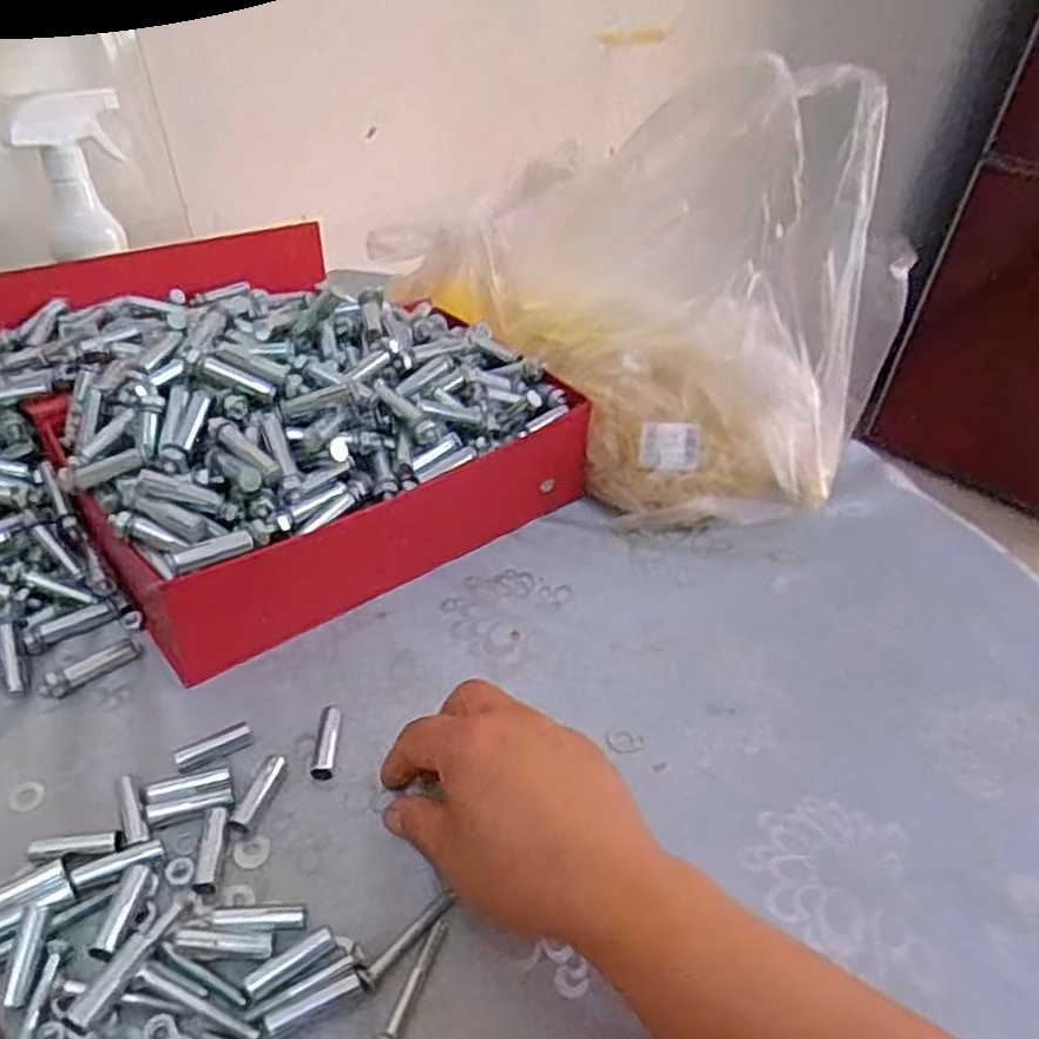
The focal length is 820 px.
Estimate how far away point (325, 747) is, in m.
0.413
